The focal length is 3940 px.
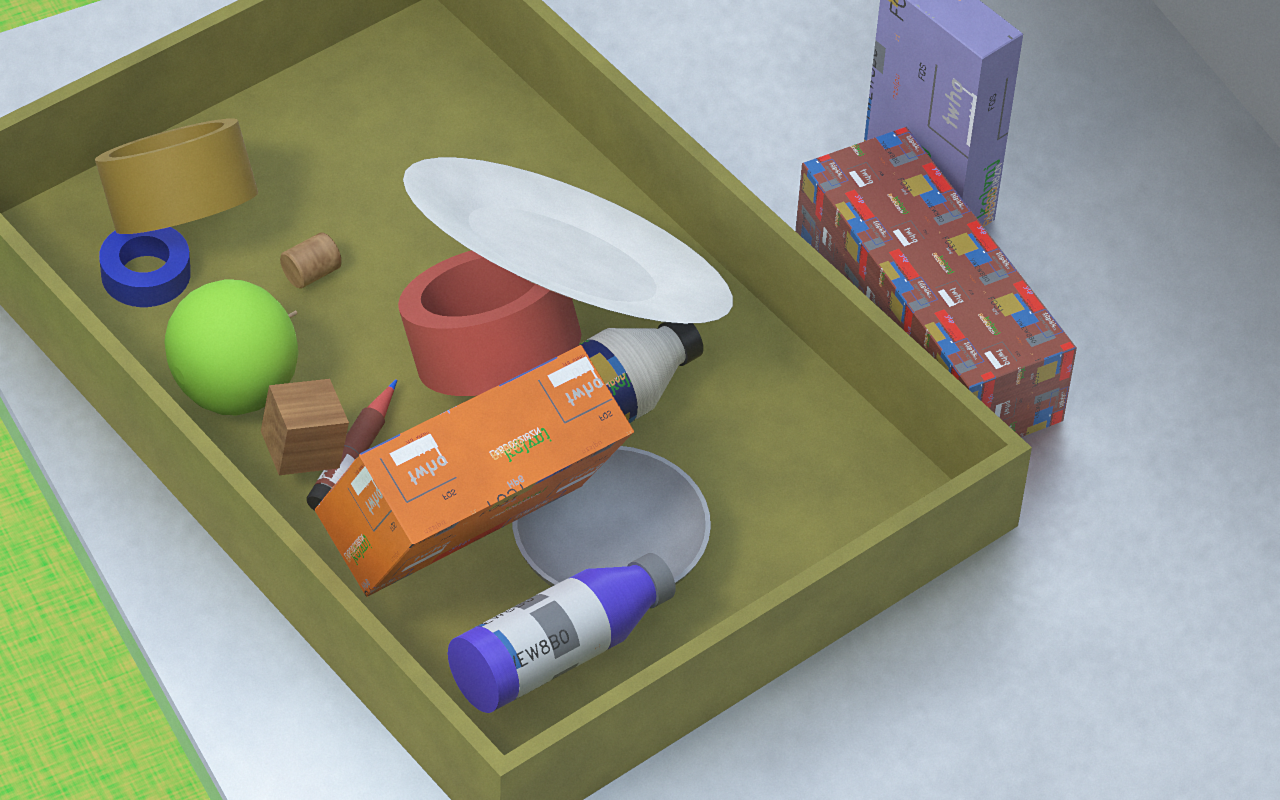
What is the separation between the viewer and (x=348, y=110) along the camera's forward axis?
262.6 cm

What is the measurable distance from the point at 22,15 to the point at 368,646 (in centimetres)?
164.2

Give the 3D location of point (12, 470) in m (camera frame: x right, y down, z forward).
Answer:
(-0.541, 0.061, 3.393)

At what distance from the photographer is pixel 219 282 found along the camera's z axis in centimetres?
241.8

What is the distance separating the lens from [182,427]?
2.35 m

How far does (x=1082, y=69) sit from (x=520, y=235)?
472mm

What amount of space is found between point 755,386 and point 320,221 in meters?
0.31

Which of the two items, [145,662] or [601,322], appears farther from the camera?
[601,322]

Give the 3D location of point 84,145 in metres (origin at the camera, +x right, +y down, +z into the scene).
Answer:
(-0.362, -0.166, 2.564)

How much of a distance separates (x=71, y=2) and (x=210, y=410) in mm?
1434

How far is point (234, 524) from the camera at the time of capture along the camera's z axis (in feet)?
7.70

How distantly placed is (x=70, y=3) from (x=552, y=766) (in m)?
1.73

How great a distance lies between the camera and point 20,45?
104.68 inches

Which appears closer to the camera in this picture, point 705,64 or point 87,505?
point 87,505

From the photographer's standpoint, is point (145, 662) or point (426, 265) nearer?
point (145, 662)

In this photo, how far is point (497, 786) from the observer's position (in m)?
2.20

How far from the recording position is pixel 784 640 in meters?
2.31

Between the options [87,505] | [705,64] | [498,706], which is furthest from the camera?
[705,64]

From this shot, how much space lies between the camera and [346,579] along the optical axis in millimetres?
2367

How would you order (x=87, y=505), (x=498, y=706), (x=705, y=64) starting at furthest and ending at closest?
(x=705, y=64)
(x=87, y=505)
(x=498, y=706)

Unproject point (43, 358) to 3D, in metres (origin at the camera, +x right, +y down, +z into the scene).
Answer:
(-0.375, -0.026, 2.477)

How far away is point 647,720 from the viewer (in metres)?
2.26

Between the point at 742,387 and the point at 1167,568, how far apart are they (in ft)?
0.95
